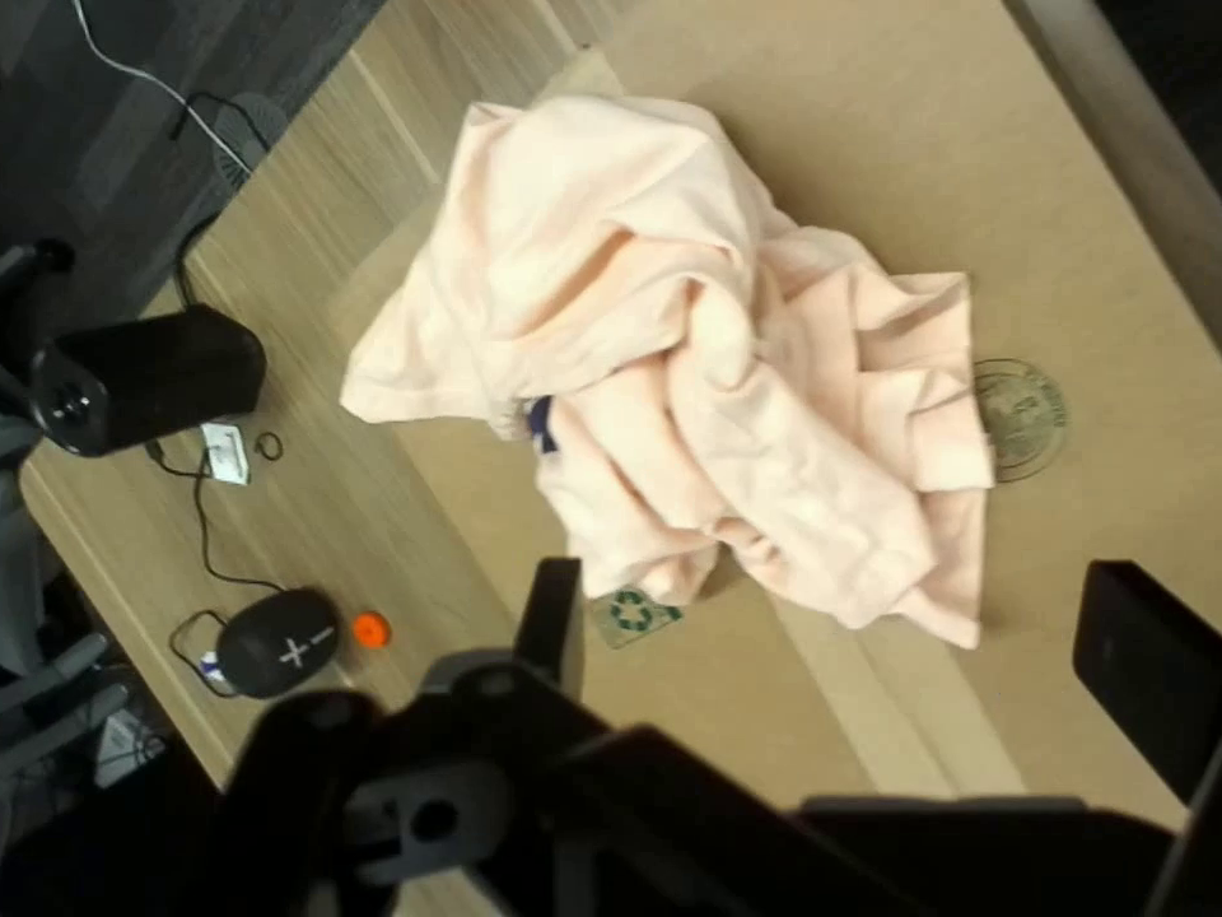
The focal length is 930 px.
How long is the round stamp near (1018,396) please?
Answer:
4.6 centimetres
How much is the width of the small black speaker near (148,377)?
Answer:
11.0 centimetres
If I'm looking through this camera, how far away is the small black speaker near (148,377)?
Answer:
83.3 centimetres
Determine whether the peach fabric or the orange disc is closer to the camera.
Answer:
the peach fabric
